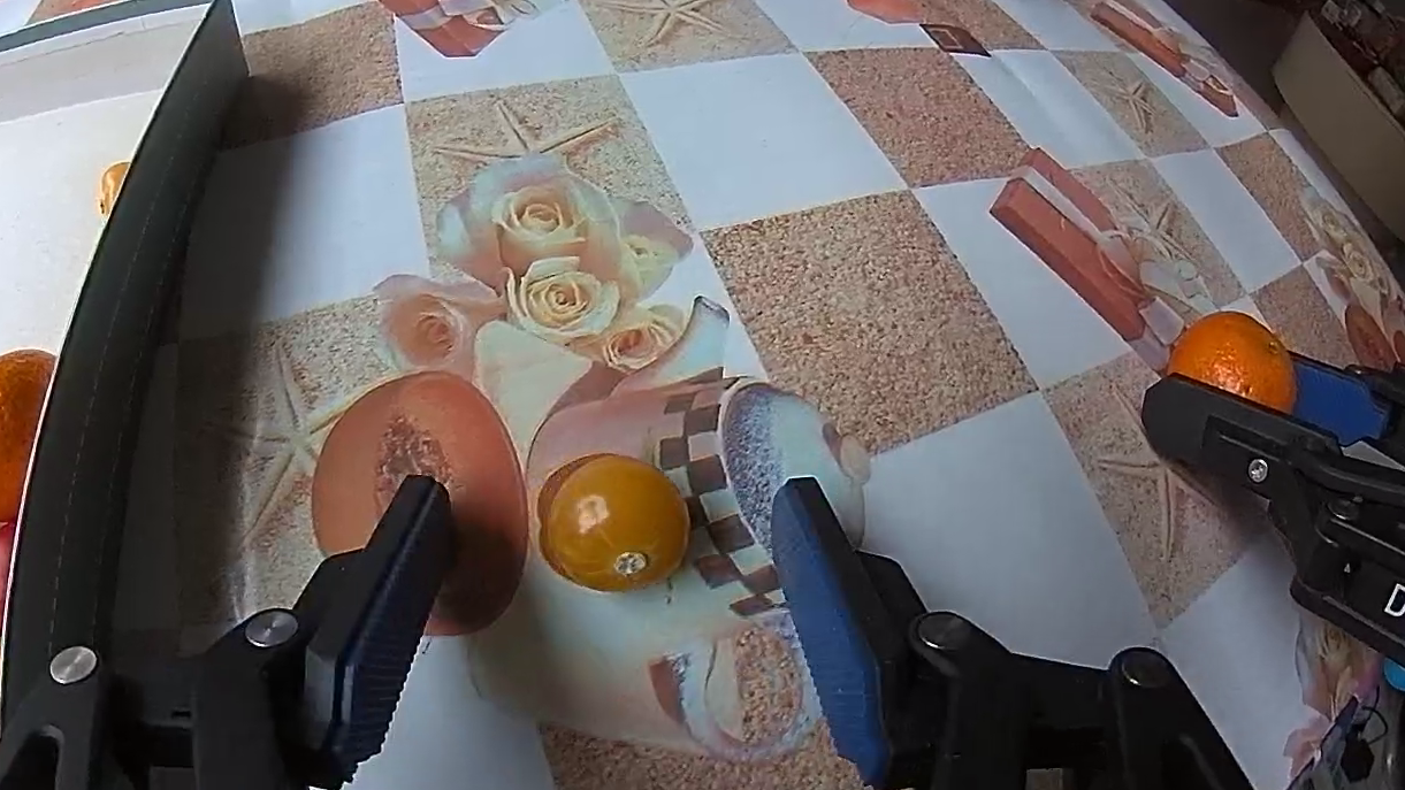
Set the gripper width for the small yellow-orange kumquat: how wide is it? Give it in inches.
about 1.0 inches
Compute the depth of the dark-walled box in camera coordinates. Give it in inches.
about 5.2 inches
